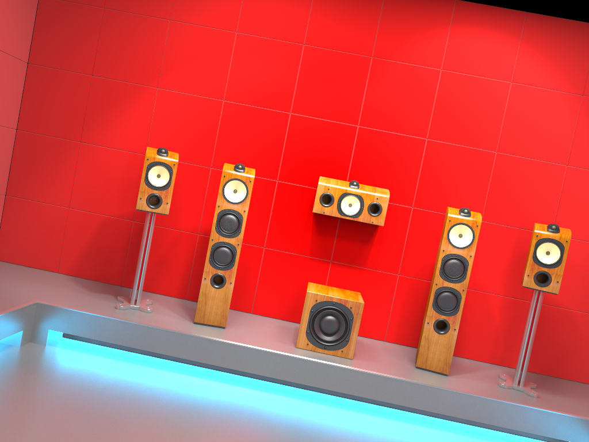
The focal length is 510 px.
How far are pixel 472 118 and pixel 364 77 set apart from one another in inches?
32.3

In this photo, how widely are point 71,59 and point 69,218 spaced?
118 centimetres

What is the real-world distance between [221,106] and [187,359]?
179cm

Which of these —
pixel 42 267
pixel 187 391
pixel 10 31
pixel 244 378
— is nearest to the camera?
pixel 187 391

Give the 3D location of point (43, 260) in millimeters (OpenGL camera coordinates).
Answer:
(-1897, -298, -3853)

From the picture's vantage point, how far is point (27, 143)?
382 cm

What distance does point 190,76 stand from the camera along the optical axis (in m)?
3.74

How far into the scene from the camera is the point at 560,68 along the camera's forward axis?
359 centimetres

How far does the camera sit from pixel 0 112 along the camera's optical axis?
11.8ft

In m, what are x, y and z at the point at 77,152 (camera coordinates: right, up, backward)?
(-1.62, 0.51, -3.81)

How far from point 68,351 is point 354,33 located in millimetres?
2836

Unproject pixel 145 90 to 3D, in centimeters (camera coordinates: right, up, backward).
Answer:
(-110, 96, -376)

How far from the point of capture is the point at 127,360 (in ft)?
10.1

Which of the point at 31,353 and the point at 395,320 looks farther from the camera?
the point at 395,320

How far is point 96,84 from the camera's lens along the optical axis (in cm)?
378

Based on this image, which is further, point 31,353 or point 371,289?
point 371,289

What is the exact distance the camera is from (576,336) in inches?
144

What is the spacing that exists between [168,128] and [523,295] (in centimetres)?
285

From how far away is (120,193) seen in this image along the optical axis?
12.5ft

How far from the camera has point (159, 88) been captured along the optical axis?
3754mm

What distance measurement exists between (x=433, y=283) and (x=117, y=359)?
1.99m

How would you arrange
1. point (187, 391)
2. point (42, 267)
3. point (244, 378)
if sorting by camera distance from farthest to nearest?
point (42, 267) > point (244, 378) > point (187, 391)
